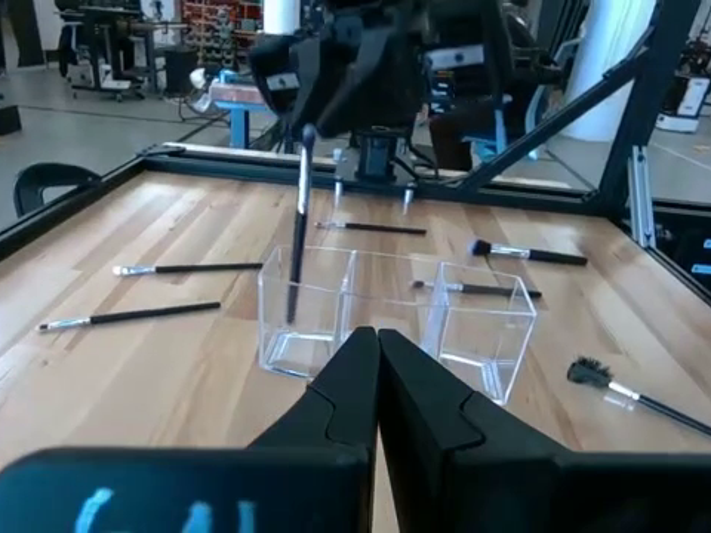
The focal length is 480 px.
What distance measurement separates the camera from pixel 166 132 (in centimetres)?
391.7

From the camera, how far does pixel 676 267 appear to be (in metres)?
0.59

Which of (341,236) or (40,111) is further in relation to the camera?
(40,111)

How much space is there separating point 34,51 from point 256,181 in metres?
5.29

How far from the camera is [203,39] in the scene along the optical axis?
160.99 inches

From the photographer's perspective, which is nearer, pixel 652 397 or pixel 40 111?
pixel 652 397

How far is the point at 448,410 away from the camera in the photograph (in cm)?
6.8

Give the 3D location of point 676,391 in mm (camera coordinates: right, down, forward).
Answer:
(250, 98, 379)

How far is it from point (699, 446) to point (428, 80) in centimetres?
30.5

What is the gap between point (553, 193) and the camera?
77.7 centimetres

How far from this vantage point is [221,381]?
0.34m

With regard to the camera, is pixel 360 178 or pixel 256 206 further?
pixel 360 178

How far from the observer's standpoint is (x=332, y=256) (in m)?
0.54

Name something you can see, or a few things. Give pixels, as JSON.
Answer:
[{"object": "clear plastic cup", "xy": [305, 310]}]

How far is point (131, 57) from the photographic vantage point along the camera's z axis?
4.38 meters

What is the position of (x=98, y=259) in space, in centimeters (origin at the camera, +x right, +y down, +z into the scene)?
(-26.2, -0.7, 47.8)

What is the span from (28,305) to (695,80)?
17.133 ft

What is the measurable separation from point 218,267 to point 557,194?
0.56 meters
